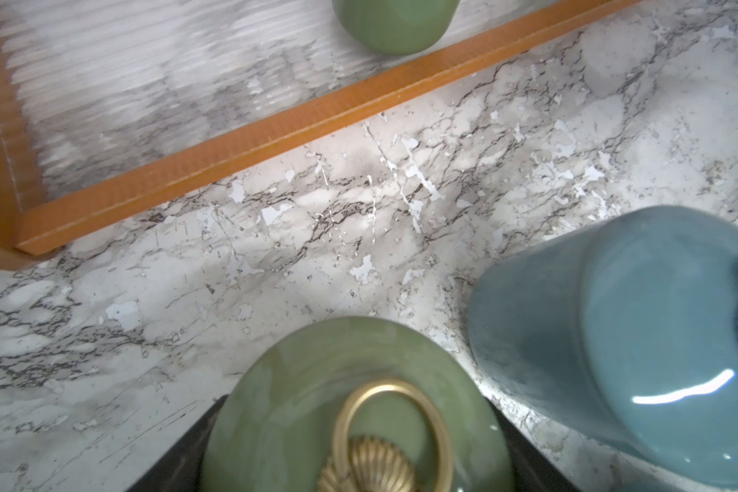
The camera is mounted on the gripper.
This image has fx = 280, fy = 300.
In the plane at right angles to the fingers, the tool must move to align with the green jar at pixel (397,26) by 0.026 m right and 0.121 m up.
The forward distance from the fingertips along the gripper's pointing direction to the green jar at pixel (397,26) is 0.115 m.
